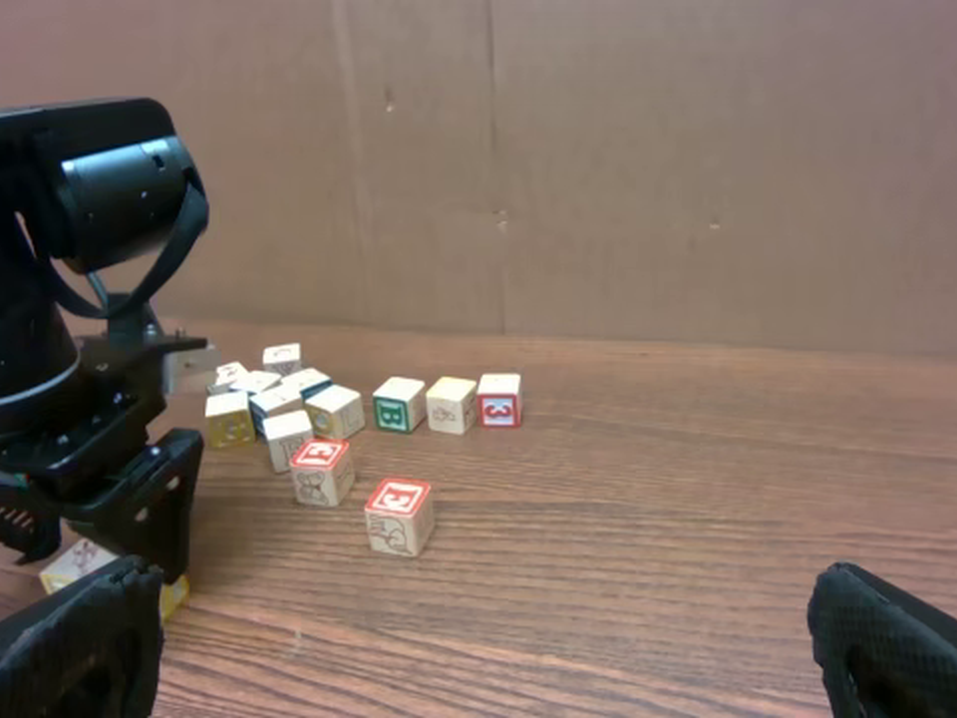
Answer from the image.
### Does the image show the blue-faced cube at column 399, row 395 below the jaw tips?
No.

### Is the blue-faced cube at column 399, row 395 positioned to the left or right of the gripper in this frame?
Left, I think.

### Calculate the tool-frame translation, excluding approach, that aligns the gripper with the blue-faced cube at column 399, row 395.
Move 79 mm to the left and 156 mm down.

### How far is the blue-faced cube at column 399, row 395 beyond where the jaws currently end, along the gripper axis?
Approximately 355 mm.

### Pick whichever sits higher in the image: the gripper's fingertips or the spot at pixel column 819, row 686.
The gripper's fingertips are higher in the image.

